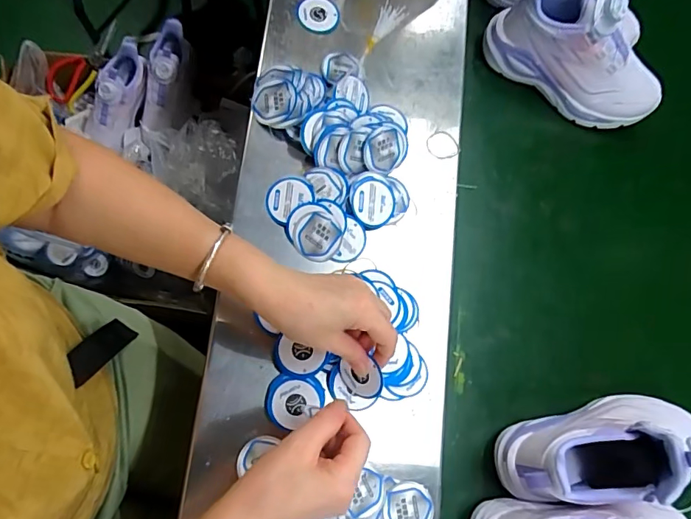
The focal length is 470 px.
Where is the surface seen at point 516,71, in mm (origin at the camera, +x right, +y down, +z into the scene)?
(205, -226, 611)

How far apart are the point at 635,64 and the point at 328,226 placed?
407 mm

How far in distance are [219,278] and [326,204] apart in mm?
157

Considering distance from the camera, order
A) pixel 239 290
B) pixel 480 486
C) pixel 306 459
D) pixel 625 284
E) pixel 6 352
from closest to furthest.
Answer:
pixel 6 352
pixel 306 459
pixel 239 290
pixel 480 486
pixel 625 284

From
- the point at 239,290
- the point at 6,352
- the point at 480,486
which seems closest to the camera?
the point at 6,352

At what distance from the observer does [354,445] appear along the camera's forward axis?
33.4cm

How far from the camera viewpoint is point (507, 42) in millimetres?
591

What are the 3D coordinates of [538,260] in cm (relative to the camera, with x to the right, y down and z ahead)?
(21.9, 0.4, 55.6)

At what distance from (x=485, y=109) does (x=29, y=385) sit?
566 mm

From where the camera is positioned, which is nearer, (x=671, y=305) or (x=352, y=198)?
(x=352, y=198)

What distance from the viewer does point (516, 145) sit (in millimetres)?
605

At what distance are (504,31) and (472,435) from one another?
461 mm

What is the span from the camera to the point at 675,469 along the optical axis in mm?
384

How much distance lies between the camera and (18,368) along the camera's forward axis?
26.9 cm

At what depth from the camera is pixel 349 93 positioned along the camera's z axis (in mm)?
514

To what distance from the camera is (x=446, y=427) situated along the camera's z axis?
478 millimetres

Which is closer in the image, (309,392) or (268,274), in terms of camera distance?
(268,274)

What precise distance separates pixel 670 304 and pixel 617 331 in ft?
0.252

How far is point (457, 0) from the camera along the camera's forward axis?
597mm

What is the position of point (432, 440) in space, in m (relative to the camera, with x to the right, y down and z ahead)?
(0.084, 0.178, 0.451)

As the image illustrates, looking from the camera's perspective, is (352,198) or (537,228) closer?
(352,198)

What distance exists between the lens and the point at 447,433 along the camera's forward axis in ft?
1.566

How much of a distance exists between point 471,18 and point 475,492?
572 mm
